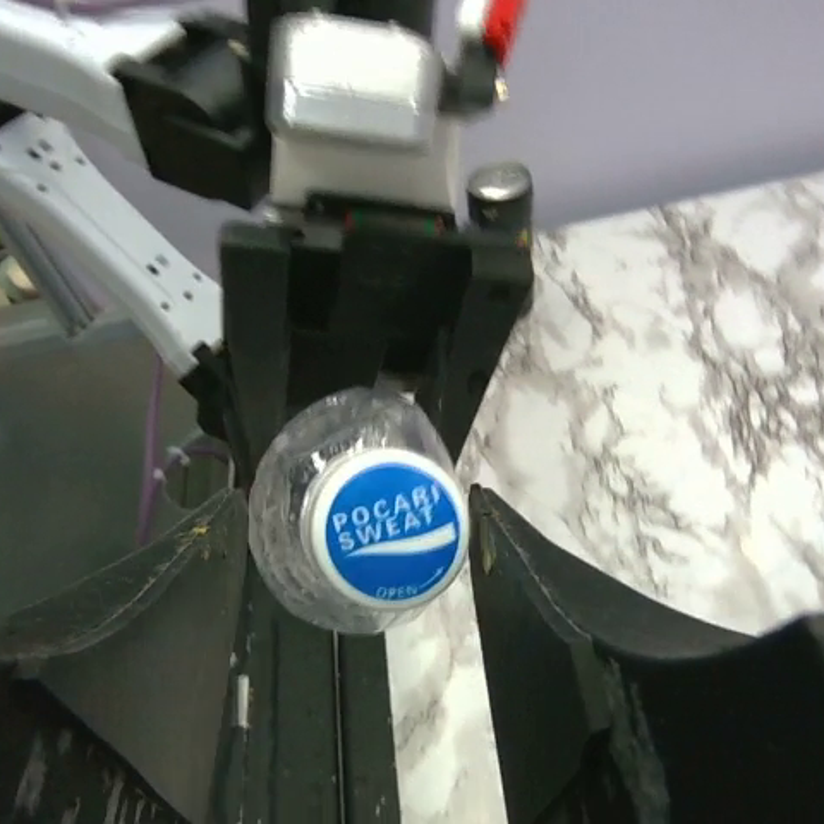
Question: For alignment with the white cap seen at (385,510), what lateral step should the arm take? Give it in cm.
Answer: 0.6 to the right

Question: How far away from the viewer does the white cap seen at (385,510) sit? Give it in cm. Number only.
Answer: 11.8

